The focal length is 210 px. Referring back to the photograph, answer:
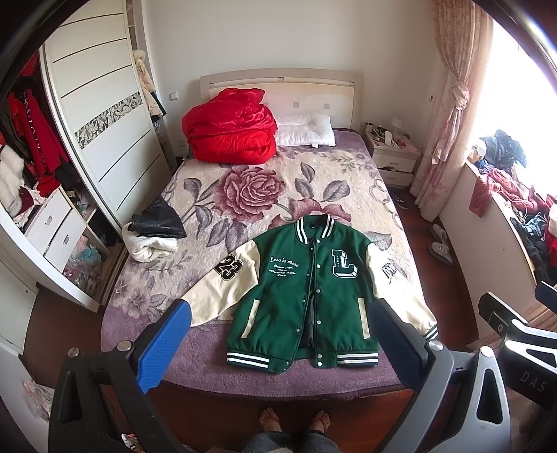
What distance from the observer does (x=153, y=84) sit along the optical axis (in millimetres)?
1491

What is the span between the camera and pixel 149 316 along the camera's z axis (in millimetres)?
820

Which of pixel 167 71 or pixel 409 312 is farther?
pixel 167 71

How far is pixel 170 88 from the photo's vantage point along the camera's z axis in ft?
5.368

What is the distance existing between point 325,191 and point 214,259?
2.361 ft

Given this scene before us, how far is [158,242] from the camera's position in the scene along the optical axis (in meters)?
0.972

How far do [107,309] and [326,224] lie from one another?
4.054ft

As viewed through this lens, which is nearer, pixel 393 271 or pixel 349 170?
pixel 393 271

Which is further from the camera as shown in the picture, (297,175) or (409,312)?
(297,175)

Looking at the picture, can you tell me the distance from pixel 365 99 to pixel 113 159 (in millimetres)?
2322

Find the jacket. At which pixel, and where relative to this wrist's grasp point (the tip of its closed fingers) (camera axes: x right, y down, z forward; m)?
(306, 289), offset (0.119, 0.182, 0.748)

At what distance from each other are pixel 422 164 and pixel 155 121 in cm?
273.4

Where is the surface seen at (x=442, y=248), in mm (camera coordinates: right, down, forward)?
(1418, 89, 1440)

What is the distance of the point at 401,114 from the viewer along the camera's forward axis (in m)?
1.627

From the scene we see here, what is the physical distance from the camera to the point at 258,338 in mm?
723

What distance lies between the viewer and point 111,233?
1614 millimetres

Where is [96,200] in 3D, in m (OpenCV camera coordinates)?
(-1.452, -0.303, 1.232)

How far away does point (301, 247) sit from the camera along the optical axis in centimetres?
100.1
